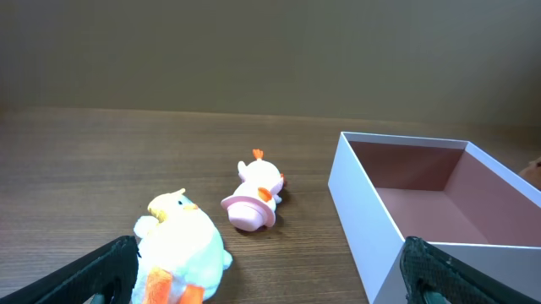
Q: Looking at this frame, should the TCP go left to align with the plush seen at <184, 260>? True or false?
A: True
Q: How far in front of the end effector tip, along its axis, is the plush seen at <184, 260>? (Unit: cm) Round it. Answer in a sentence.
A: To be level with the plush seen at <184, 260>, the gripper must still advance 8 centimetres.
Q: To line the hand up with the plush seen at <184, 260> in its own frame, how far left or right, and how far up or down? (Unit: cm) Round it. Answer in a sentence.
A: To center the plush seen at <184, 260> on the tool axis, the gripper moves 7 centimetres left and 9 centimetres down.
